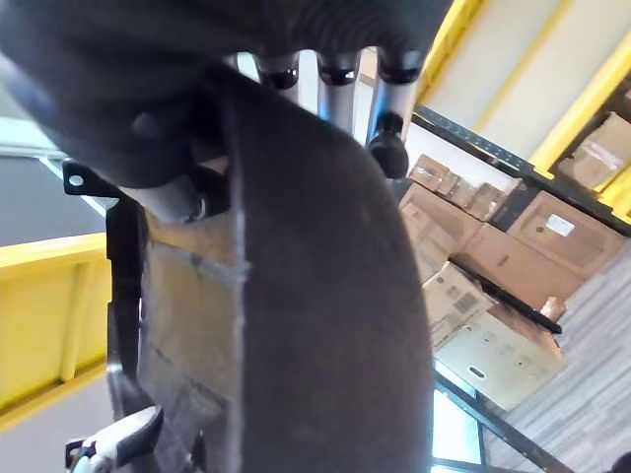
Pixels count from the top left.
What's the depth to the surface at column 436, row 334, in metres?

1.332 m

What's the depth to the surface at column 281, row 98, in metres?

0.065 m

What's the depth to the surface at column 297, row 109, in metres?

0.066 m

What's the depth to the surface at column 205, row 278, in metres?

0.090 m

What's the depth to the surface at column 143, row 445, in metres?

0.137 m

What's the depth to the surface at column 372, row 285, in metres?

0.064 m

What distance is the surface at column 213, row 61 from the camera at, in metres?

0.056 m

